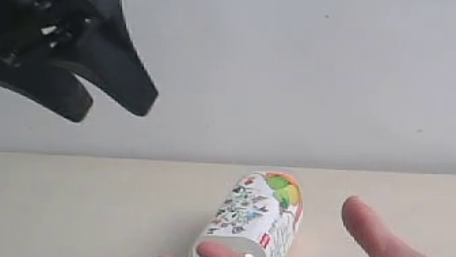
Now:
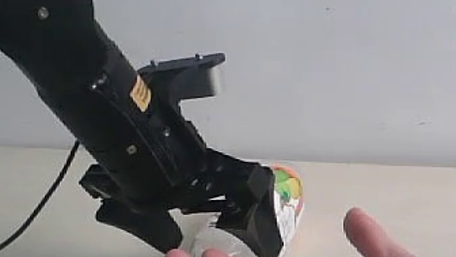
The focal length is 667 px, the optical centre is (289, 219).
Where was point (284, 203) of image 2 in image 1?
[283, 209]
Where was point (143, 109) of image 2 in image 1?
moved
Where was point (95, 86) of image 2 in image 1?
moved
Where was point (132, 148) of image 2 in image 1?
moved
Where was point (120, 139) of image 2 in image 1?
moved
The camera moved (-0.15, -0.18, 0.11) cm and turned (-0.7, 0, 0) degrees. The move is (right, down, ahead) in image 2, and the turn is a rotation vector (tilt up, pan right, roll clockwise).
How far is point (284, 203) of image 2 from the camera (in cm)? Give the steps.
Same point in image 1: (283, 209)
Lens distortion: small
Corrected for the turn = (283, 209) rotated by (0.7, 0, 0) degrees = (283, 201)
Disparity in y = 201 − 203 = -2 px, too small to triangulate
Depth ≈ 56.2 cm
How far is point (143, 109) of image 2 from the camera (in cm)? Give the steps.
Same point in image 1: it moved, so can't triangulate
Depth ≈ 40.7 cm
